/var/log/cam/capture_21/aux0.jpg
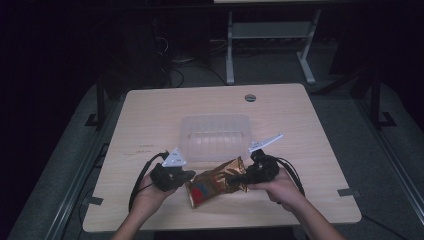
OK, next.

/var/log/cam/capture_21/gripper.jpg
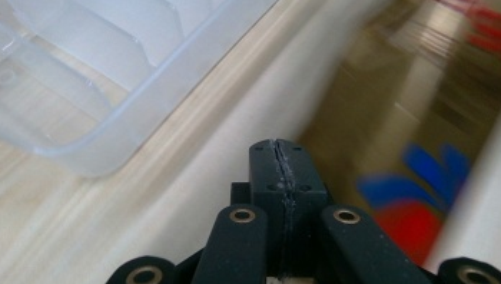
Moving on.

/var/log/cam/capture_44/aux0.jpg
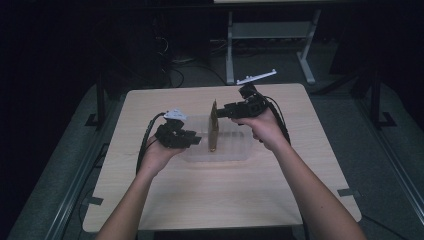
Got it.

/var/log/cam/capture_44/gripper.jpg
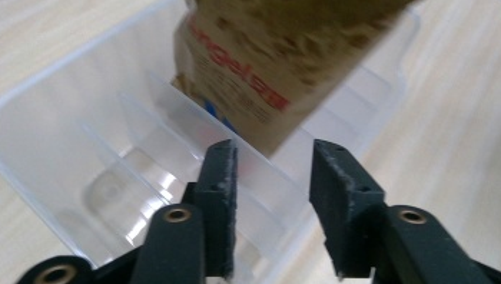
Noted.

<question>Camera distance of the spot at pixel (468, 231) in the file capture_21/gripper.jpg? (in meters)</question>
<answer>0.167m</answer>
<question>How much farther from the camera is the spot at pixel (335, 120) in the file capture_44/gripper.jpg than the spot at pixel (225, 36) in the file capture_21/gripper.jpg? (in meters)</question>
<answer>0.077m</answer>
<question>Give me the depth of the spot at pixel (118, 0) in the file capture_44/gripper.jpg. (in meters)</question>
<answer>0.321m</answer>
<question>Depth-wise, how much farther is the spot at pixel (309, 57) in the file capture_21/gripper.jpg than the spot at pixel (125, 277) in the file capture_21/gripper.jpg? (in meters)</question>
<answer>0.167m</answer>
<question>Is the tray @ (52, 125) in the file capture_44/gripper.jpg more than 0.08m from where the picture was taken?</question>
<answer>yes</answer>
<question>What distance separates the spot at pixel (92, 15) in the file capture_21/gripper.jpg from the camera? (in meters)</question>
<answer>0.230m</answer>
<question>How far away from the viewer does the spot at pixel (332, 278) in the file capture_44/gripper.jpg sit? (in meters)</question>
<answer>0.206m</answer>
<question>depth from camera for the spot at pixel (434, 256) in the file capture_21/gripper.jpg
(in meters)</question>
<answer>0.161m</answer>
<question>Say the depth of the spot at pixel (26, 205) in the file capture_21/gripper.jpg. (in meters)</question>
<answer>0.168m</answer>
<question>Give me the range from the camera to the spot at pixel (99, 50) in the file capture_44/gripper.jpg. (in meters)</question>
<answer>0.169m</answer>
